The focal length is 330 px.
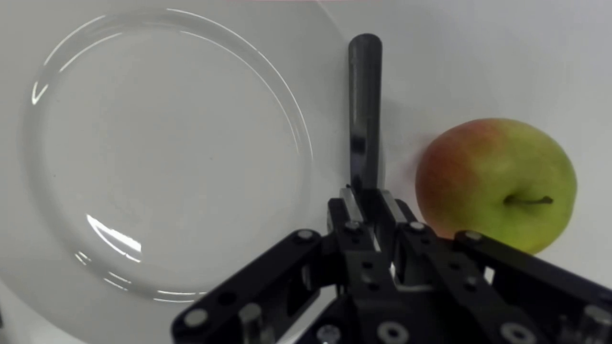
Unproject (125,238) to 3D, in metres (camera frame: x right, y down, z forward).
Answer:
(-0.118, 0.045, 0.221)

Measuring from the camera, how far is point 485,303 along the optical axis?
0.078 m

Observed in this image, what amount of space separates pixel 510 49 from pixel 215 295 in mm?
201

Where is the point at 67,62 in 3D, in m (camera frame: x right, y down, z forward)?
(-0.140, -0.065, 0.196)

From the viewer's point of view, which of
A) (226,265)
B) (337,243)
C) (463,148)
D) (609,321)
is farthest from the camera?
(226,265)

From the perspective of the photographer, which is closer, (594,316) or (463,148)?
(594,316)

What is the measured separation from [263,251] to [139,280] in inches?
3.64

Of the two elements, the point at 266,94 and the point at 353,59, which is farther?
the point at 266,94

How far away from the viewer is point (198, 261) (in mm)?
219

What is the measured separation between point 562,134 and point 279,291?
197mm

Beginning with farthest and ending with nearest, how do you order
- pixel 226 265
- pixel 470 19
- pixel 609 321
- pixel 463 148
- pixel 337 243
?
1. pixel 226 265
2. pixel 470 19
3. pixel 463 148
4. pixel 337 243
5. pixel 609 321

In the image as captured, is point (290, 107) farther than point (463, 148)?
Yes

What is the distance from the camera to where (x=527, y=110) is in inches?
7.59

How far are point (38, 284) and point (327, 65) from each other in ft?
0.792

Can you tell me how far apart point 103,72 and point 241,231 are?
12.8 centimetres

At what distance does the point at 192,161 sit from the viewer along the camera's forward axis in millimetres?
205

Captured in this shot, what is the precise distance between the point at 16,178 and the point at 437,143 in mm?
261

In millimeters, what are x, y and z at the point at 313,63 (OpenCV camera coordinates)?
(8, -64, 192)

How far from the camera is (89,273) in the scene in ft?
0.742

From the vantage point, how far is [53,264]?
0.733 feet

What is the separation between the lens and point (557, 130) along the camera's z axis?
0.195m

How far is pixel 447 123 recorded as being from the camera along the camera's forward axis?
19.7cm

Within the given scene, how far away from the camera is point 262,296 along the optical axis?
92 millimetres
